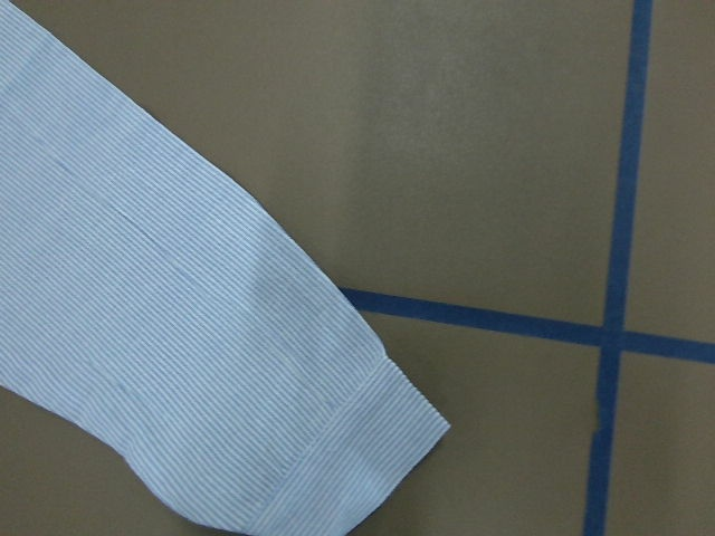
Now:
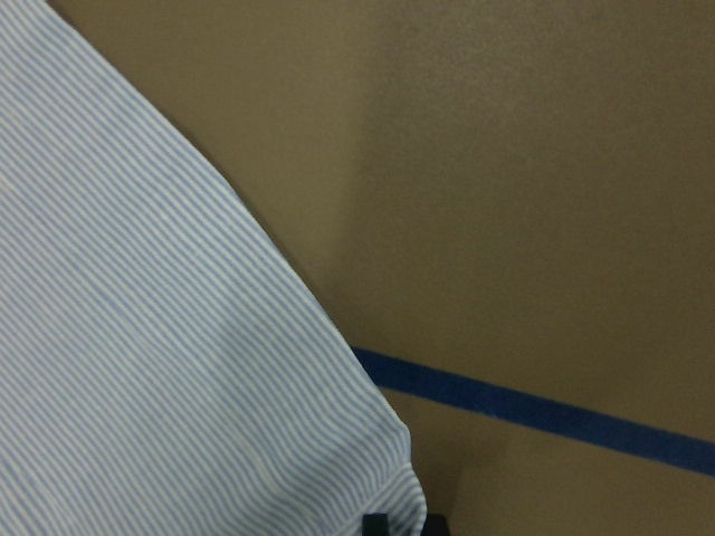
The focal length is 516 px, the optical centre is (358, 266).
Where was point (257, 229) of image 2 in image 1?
[274, 223]
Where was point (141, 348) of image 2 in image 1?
[207, 303]
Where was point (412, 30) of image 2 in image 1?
[354, 106]
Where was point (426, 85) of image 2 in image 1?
[364, 134]
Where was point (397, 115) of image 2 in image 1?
[349, 152]
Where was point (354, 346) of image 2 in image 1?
[341, 287]
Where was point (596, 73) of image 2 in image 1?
[458, 119]
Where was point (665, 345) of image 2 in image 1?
[520, 266]
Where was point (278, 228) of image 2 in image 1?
[286, 222]
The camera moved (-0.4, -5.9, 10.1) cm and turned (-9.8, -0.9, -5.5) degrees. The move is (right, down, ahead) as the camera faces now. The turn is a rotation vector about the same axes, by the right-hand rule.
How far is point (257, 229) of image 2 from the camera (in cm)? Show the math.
Match in image 1: (274, 223)
Lens distortion: small
Corrected for the turn = (274, 223) rotated by (9.8, 0.9, 5.5) degrees = (289, 124)
Disparity in y = 124 - 229 = -105 px
Pixels from centre = 124 - 266 = -142 px
Depth = (focal length · move down - pixels from centre · move ahead) / disparity = (516 · (-5.9) - (-142) · 10.1) / (-105) = (-3044.4 - (-1434.2)) / (-105) = -1610.2 / (-105) = 15.3 cm
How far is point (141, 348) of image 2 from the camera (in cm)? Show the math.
Match in image 1: (207, 303)
Lens distortion: small
Corrected for the turn = (207, 303) rotated by (9.8, 0.9, 5.5) degrees = (216, 200)
Disparity in y = 200 - 348 = -148 px
Pixels from centre = 200 - 266 = -66 px
Depth = (focal length · move down - pixels from centre · move ahead) / disparity = (516 · (-5.9) - (-66) · 10.1) / (-148) = (-3044.4 - (-666.6)) / (-148) = -2377.8 / (-148) = 16.1 cm
